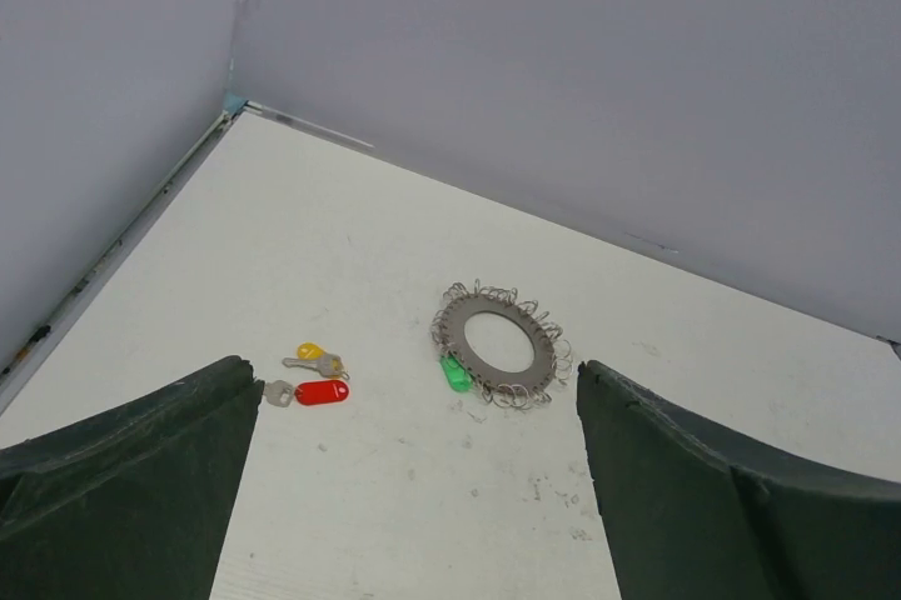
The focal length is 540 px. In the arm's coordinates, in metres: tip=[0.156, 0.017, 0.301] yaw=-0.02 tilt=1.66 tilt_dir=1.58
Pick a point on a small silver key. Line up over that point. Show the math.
Small silver key: pixel (278, 390)
Spot straight below the gripper: below the picture
Error right in the picture ≈ -0.035 m
Error up in the picture ≈ 0.183 m
Picture right, in the arm's axes = (cos(yaw), sin(yaw)) = (cos(-0.02), sin(-0.02)) = (1.000, -0.020)
Picture up, in the arm's axes = (-sin(yaw), cos(yaw)) = (0.020, 1.000)
Move = error right × picture right + error up × picture up = -0.035 × (1.000, -0.020) + 0.183 × (0.020, 1.000) = (-0.031, 0.184) m
Goal = tip + move = (0.156, 0.017) + (-0.031, 0.184) = (0.125, 0.201) m
Distance to move = √((-0.031)² + 0.184²) = 0.187 m
Lined up to begin with (within 0.02 m)? 0.187 ≥ 0.02, so no
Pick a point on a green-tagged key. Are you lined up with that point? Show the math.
Green-tagged key: pixel (459, 380)
Spot straight below the gripper: below the picture
Error right in the picture ≈ 0.134 m
Error up in the picture ≈ 0.234 m
Picture right, in the arm's axes = (cos(yaw), sin(yaw)) = (cos(-0.02), sin(-0.02)) = (1.000, -0.020)
Picture up, in the arm's axes = (-sin(yaw), cos(yaw)) = (0.020, 1.000)
Move = error right × picture right + error up × picture up = 0.134 × (1.000, -0.020) + 0.234 × (0.020, 1.000) = (0.139, 0.231) m
Goal = tip + move = (0.156, 0.017) + (0.139, 0.231) = (0.295, 0.248) m
Distance to move = √(0.139² + 0.231²) = 0.270 m
Lined up (within 0.02 m)? 0.270 ≥ 0.02, so no
